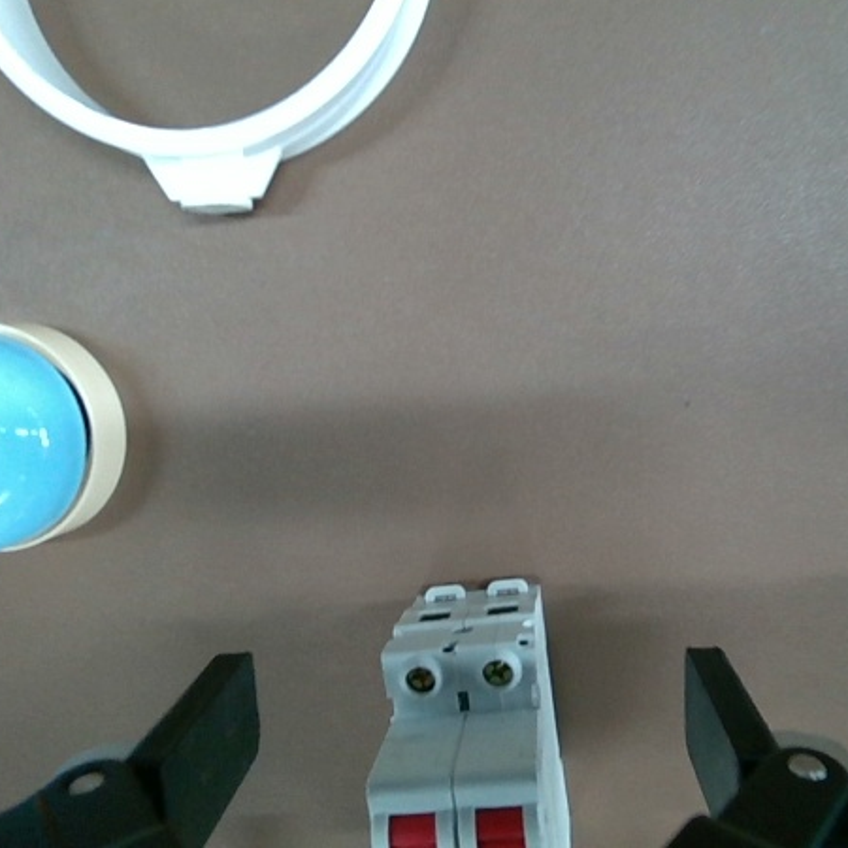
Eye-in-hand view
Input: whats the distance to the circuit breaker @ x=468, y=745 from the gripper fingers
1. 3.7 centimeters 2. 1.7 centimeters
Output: 2
